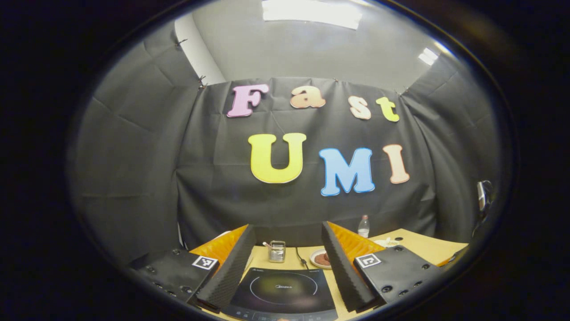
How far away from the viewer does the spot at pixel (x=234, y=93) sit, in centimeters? About 100.5 cm
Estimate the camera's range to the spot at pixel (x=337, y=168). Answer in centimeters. About 84.2 cm
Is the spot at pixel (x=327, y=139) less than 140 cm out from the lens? Yes
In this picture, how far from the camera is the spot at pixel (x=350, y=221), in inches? About 29.5 in
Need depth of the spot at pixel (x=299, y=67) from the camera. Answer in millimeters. About 1907 mm
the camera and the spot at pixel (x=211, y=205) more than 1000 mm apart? No
